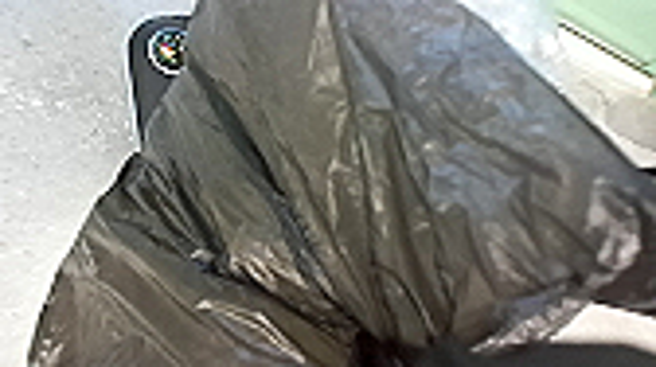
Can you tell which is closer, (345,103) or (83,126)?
(345,103)

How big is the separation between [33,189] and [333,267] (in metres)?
0.693

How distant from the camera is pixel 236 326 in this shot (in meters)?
0.132

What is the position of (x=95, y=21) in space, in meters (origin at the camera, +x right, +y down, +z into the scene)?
(-0.434, -0.303, 0.660)

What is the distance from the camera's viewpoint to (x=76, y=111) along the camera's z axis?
63.1cm

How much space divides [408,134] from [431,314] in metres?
0.065

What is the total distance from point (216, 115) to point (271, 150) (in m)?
0.035

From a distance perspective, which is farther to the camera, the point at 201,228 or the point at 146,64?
the point at 146,64

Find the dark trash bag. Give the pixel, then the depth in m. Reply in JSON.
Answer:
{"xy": [294, 185], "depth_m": 0.138}

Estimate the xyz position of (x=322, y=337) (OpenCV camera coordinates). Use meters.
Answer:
(-0.002, 0.058, 0.134)

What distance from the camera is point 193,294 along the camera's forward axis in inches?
5.53

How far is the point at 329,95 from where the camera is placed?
0.138m

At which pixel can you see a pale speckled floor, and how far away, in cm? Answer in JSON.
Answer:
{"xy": [60, 107], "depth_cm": 63.5}

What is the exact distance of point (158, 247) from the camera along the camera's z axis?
0.504 ft

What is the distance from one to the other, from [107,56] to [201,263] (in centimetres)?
65.7

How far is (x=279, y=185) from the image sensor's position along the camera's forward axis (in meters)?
0.141

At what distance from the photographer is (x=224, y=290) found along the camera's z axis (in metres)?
0.138

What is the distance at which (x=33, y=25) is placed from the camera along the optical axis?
0.667 m

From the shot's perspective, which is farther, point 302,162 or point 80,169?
point 80,169
